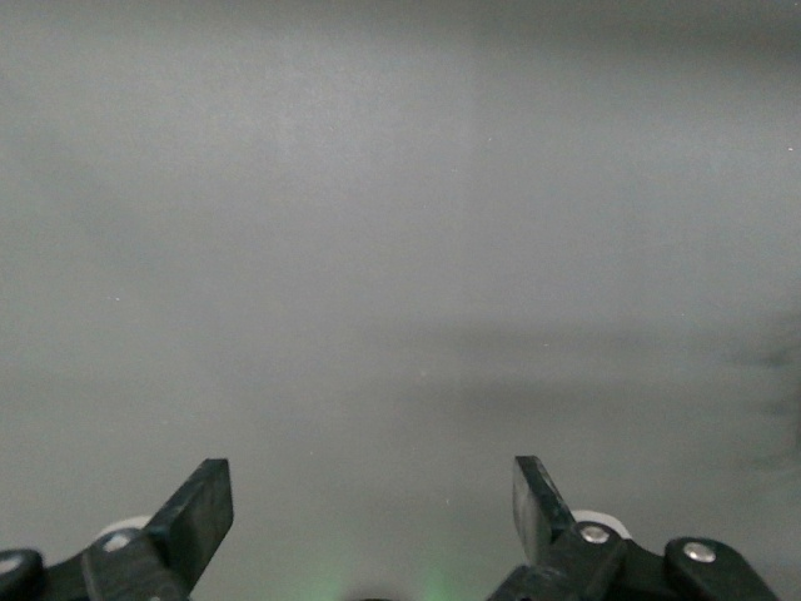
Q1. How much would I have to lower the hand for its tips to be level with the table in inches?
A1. 17.0 inches

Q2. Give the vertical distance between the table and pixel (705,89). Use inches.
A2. 0.0 inches

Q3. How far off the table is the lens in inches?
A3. 22.8 inches

